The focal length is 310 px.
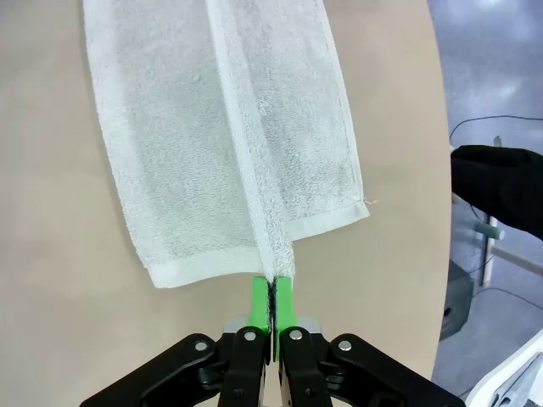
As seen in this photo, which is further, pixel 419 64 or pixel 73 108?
pixel 419 64

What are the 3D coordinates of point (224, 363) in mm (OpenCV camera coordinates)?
(-16, 51, 92)

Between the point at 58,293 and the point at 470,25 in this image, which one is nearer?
the point at 58,293

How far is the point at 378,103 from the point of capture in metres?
0.246

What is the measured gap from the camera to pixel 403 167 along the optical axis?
0.865ft

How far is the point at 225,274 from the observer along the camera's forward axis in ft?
0.807

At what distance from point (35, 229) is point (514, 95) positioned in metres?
2.157

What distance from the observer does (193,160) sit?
223mm

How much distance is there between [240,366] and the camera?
0.276 feet

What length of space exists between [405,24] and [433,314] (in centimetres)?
31.6

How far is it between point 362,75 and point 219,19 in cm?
13.0

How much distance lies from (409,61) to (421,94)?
3.3 cm

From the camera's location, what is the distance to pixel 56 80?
7.25 inches

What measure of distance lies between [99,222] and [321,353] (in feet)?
0.648

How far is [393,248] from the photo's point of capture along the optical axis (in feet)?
0.913

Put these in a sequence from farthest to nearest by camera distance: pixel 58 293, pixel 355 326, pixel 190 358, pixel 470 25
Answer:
pixel 470 25 > pixel 355 326 > pixel 58 293 > pixel 190 358

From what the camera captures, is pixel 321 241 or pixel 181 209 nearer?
pixel 181 209

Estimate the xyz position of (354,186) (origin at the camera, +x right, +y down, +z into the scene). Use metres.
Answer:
(0.069, -0.020, 0.256)

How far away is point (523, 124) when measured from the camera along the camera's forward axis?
1417 mm

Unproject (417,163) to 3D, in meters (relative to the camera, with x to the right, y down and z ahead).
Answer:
(0.136, -0.044, 0.266)

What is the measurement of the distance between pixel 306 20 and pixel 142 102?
0.146 m

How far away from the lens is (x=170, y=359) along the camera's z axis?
8.6 centimetres

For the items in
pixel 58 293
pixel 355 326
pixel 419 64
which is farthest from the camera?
pixel 355 326
